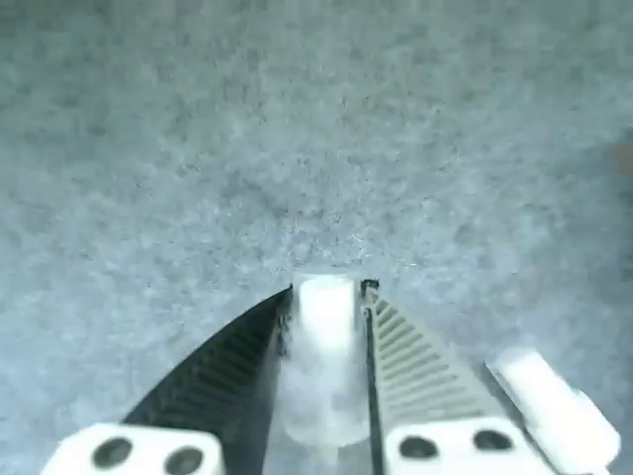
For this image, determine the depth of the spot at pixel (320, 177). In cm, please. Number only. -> 15.6
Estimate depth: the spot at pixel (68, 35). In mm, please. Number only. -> 163
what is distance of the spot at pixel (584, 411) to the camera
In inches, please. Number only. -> 5.3
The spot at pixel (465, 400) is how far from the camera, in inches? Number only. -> 3.4
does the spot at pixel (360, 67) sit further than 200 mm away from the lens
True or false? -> false
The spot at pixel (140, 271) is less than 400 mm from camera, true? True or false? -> true
